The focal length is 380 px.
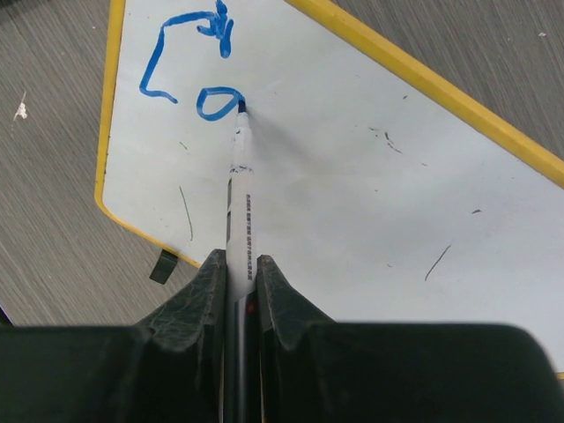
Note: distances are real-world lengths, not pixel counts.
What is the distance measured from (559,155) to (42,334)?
0.407m

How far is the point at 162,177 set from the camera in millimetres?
211

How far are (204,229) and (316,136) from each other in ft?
0.374

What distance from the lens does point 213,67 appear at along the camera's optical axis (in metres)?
0.145

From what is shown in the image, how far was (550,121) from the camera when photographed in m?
0.338

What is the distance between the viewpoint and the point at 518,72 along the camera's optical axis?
329 millimetres

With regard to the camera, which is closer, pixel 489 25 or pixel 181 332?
pixel 181 332

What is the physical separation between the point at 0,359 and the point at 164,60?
14.1 cm

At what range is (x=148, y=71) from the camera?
15.6 cm

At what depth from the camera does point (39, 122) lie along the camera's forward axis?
0.900 feet

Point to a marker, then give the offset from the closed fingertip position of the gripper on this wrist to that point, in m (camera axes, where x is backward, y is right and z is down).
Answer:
(239,207), offset (0.016, 0.001, -0.021)

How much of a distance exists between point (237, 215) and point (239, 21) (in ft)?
0.214

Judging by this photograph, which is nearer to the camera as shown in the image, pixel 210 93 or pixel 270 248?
pixel 210 93

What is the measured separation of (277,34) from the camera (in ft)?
0.417

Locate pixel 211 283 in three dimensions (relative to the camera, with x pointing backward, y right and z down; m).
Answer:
(-0.107, -0.020, 0.020)

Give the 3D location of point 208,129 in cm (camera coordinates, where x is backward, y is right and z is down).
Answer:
(-17.1, -3.4, -3.7)

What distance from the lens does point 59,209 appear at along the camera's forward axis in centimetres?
28.3

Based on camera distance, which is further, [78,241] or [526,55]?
[526,55]
